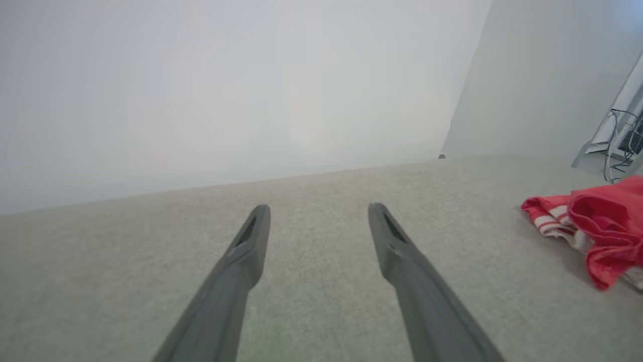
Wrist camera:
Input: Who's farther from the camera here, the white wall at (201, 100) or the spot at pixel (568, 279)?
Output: The white wall at (201, 100)
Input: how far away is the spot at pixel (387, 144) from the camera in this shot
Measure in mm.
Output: 610 millimetres
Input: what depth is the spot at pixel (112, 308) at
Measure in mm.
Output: 156 millimetres
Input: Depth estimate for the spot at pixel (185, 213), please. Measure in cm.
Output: 25 centimetres
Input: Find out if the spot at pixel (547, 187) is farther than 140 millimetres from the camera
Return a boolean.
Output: True
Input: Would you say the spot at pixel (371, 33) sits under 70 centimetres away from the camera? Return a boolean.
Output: True
